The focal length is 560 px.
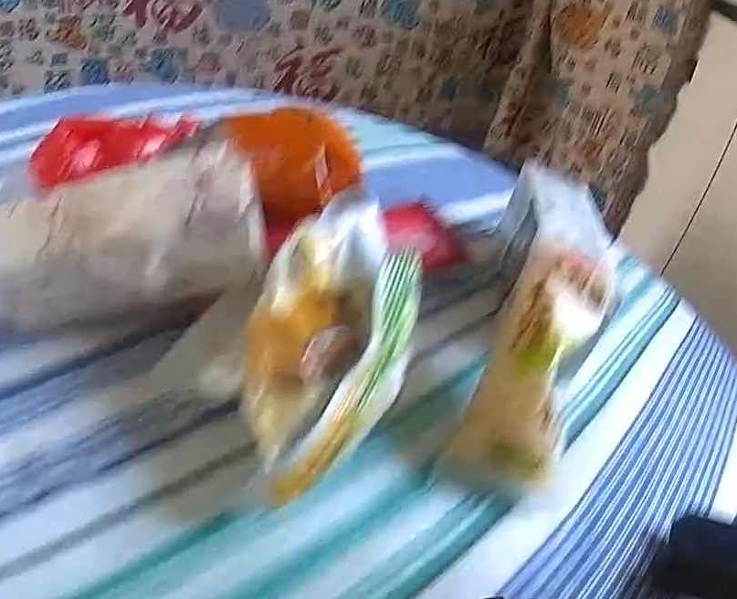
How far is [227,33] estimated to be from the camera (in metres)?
0.78

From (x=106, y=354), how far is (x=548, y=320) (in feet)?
0.47

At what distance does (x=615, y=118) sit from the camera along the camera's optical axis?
862mm

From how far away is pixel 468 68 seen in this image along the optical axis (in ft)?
3.24

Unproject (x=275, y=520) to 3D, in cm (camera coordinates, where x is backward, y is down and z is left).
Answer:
(-13.7, 5.8, 2.3)

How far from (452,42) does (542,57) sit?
16.8cm

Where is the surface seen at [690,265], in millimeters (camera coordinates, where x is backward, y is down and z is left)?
(-813, -86, -534)

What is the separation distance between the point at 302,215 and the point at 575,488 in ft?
0.46

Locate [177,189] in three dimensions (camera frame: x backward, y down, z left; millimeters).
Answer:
(-141, -31, 49)

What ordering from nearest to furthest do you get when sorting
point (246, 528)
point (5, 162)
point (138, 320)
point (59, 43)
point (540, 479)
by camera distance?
point (246, 528) < point (540, 479) < point (138, 320) < point (5, 162) < point (59, 43)

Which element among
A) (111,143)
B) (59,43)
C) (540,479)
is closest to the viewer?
(540,479)

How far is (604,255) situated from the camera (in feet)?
0.75

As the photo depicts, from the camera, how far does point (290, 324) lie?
0.454 feet

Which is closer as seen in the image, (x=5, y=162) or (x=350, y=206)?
(x=350, y=206)

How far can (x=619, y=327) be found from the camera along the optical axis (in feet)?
0.93

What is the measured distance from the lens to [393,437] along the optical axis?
17.3cm

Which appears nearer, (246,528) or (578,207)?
(246,528)

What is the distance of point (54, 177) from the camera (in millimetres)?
207

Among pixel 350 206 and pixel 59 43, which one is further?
pixel 59 43

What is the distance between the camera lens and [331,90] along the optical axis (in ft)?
3.01

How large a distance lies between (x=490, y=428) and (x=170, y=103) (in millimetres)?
315

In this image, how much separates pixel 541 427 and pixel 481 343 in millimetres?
69

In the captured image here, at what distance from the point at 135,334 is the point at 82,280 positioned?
41 millimetres
